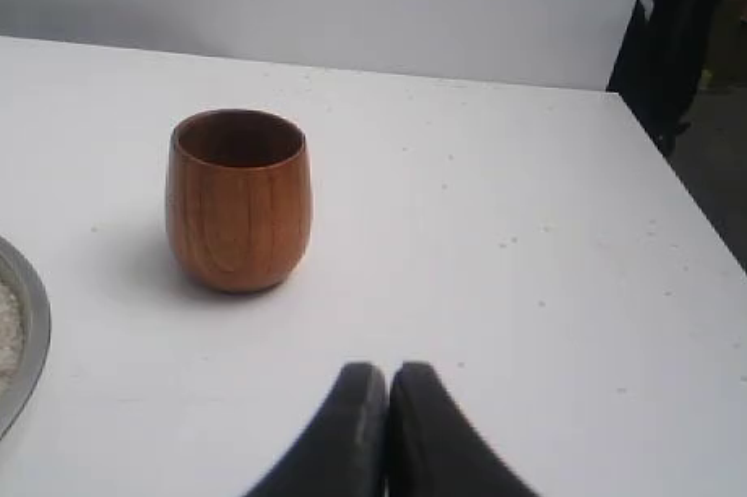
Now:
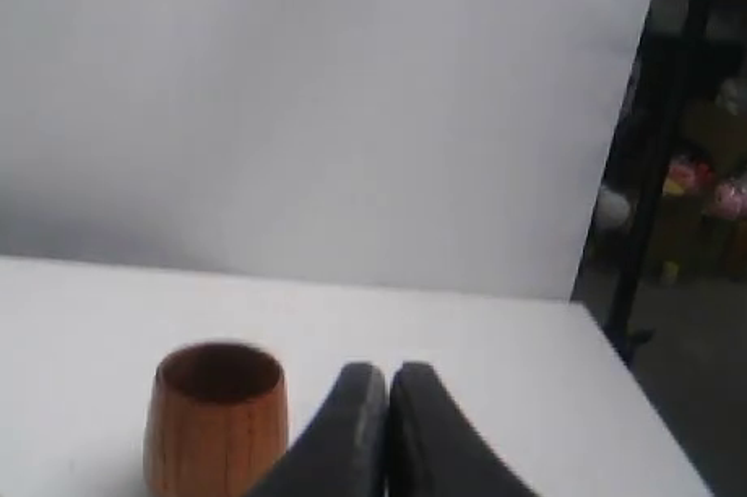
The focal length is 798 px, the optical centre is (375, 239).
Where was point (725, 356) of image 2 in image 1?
out of view
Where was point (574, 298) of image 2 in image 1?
[610, 88]
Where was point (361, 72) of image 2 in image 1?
out of view
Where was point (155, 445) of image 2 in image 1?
[175, 204]
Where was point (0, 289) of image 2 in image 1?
[8, 63]
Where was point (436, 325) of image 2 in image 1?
[461, 109]
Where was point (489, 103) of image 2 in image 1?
out of view
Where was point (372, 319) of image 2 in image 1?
[395, 101]
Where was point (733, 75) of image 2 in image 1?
out of view
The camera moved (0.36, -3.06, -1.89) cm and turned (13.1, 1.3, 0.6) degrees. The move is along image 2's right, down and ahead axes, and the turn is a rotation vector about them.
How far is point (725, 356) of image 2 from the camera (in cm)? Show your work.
In image 1: out of view, so can't triangulate
Depth by eye ≈ 263.3 cm
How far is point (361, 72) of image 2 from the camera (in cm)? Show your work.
In image 1: out of view, so can't triangulate
Depth by eye ≈ 68.7 cm
